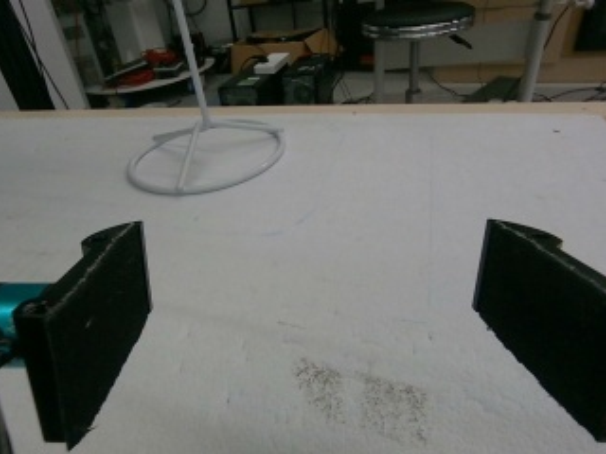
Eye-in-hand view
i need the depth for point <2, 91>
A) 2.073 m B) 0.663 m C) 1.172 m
C
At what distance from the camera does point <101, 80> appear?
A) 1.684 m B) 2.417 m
B
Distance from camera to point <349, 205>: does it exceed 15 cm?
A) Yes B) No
A
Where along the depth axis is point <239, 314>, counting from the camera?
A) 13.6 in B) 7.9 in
B
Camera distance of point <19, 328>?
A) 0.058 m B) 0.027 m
A
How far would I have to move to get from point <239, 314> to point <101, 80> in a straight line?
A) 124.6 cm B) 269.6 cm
B
